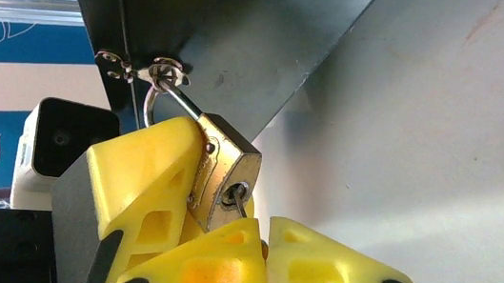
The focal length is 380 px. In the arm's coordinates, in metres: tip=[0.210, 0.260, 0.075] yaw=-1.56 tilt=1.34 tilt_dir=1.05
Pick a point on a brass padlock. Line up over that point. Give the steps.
Brass padlock: pixel (229, 164)
Going straight down, the gripper lands at: (480, 222)
Gap right in the image ≈ -0.019 m
Gap up in the image ≈ 0.017 m
Image right, in the arm's axes = (cos(yaw), sin(yaw)) = (cos(-1.56), sin(-1.56)) = (0.011, -1.000)
Image up, in the arm's axes = (-sin(yaw), cos(yaw)) = (1.000, 0.011)
Move = gap right × image right + gap up × image up = -0.019 × (0.011, -1.000) + 0.017 × (1.000, 0.011) = (0.017, 0.019) m
Target = tip + move = (0.210, 0.260) + (0.017, 0.019) = (0.227, 0.279) m
Length of the move = √(0.017² + 0.019²) = 0.025 m
Lined up to begin with (within 0.02 m)? 0.025 ≥ 0.02, so no
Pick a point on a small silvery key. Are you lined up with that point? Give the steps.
Small silvery key: pixel (240, 202)
Going straight down, the gripper lands at: (480, 222)
Gap right in the image ≈ -0.028 m
Gap up in the image ≈ 0.004 m
Image right, in the arm's axes = (cos(yaw), sin(yaw)) = (cos(-1.56), sin(-1.56)) = (0.011, -1.000)
Image up, in the arm's axes = (-sin(yaw), cos(yaw)) = (1.000, 0.011)
Move = gap right × image right + gap up × image up = -0.028 × (0.011, -1.000) + 0.004 × (1.000, 0.011) = (0.004, 0.028) m
Target = tip + move = (0.210, 0.260) + (0.004, 0.028) = (0.214, 0.288) m
Length of the move = √(0.004² + 0.028²) = 0.028 m
Lined up (within 0.02 m)? 0.028 ≥ 0.02, so no
